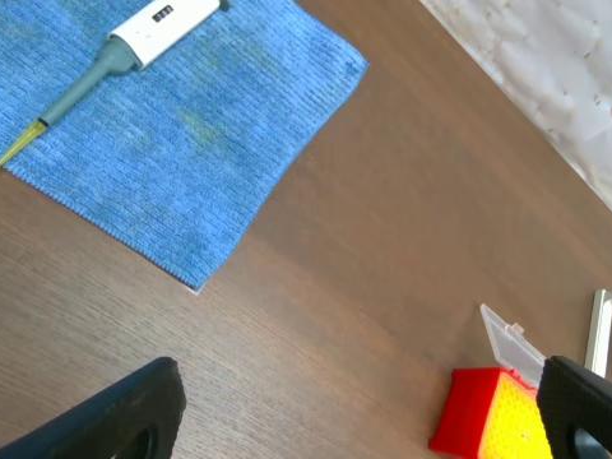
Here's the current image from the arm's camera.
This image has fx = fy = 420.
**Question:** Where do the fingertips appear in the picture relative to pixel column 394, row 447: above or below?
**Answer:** Above.

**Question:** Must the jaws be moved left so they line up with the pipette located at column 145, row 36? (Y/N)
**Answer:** Y.

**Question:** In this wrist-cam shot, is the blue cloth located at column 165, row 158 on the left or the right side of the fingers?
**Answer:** Left.

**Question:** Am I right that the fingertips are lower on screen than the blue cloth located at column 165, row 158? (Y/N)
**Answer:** Y.

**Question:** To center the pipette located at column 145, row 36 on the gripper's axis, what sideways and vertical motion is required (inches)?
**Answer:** Left: 7.0 in and up: 2.7 in.

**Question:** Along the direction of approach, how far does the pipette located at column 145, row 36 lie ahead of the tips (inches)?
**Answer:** 10.7 in.

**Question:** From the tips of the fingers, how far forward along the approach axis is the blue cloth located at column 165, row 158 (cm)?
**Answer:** 23.3 cm.

